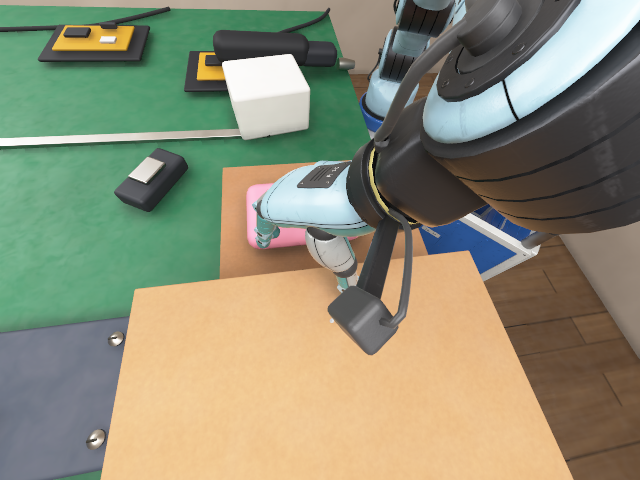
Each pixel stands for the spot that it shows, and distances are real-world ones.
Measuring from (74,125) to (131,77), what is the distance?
247 millimetres

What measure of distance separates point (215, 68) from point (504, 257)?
1060 millimetres

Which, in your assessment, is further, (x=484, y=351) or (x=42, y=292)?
(x=42, y=292)

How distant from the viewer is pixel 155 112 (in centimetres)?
76.0

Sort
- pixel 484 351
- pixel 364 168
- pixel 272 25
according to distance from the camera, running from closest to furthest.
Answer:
pixel 364 168 → pixel 484 351 → pixel 272 25

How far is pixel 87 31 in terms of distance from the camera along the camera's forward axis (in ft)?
2.787

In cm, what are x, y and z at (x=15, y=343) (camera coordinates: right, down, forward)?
(-50.9, 17.3, 42.7)

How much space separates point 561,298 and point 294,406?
171.5cm

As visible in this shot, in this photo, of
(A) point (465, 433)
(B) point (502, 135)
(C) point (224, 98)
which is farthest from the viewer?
(C) point (224, 98)

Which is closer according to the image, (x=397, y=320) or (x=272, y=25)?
(x=397, y=320)

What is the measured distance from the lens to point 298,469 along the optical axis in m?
0.240

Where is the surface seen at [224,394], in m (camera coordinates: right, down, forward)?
(-0.098, 0.159, 0.263)

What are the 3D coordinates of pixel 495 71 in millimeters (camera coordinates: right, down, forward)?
(52, -50, 75)

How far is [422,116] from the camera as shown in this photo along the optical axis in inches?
4.73

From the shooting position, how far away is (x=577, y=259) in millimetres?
1464

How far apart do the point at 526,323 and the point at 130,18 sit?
2.182 m

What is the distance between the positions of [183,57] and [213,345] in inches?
40.96

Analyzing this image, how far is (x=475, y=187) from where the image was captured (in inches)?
4.14

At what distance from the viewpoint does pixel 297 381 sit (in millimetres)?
273

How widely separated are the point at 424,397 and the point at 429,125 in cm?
28.3

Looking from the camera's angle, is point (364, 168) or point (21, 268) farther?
point (21, 268)

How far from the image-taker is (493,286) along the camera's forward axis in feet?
4.473

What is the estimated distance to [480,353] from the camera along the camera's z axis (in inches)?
11.79
